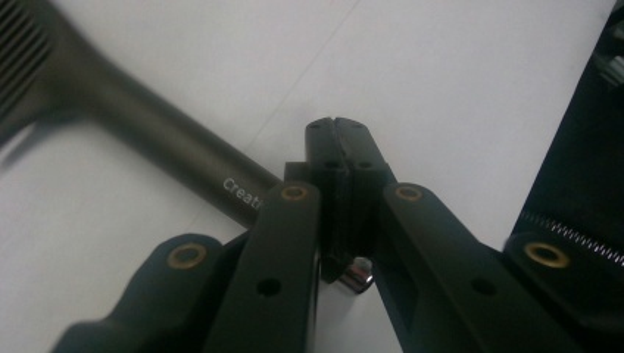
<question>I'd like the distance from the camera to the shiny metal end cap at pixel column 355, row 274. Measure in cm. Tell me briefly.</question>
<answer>It's 9.7 centimeters away.</answer>
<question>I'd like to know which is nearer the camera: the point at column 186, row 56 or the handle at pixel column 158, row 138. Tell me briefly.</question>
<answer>The handle at pixel column 158, row 138 is in front.</answer>
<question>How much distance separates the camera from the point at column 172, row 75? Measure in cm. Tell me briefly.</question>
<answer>Roughly 11.2 centimeters from the viewpoint.</answer>
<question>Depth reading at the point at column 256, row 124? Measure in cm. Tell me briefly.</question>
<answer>It's roughly 11.6 centimeters from the lens.</answer>
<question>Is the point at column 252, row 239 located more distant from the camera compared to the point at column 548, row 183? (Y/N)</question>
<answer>N</answer>
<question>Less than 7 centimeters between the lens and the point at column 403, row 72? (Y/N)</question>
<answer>N</answer>
